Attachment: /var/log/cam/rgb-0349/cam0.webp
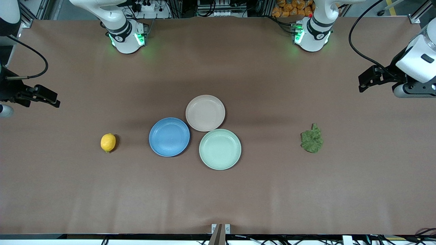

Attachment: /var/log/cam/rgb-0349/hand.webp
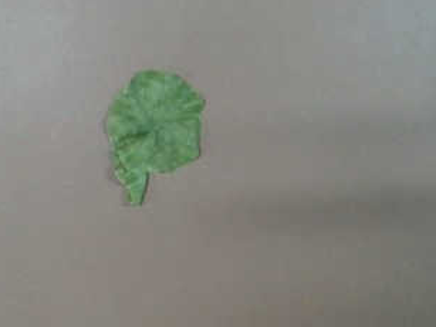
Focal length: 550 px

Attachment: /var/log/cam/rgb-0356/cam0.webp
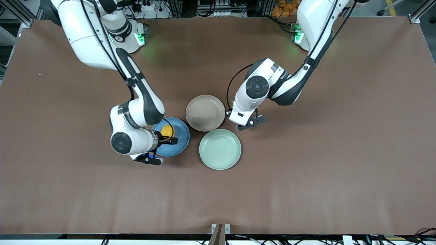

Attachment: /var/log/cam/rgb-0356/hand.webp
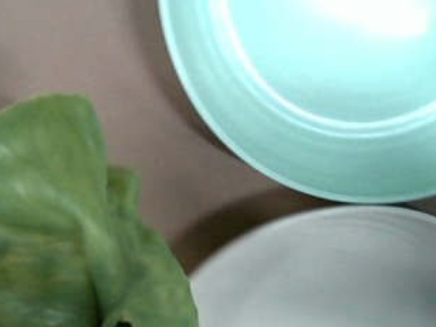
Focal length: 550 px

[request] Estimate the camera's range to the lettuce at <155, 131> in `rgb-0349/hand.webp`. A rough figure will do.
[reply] 606 mm.
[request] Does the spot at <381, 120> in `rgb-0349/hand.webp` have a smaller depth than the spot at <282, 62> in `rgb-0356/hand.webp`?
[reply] No.
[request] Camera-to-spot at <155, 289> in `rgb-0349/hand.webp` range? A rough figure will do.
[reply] 637 mm.
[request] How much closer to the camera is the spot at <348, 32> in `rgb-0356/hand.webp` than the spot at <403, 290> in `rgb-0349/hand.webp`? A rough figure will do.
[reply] 421 mm.
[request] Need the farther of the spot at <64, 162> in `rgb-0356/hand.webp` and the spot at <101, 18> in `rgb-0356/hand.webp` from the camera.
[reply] The spot at <101, 18> in `rgb-0356/hand.webp`.
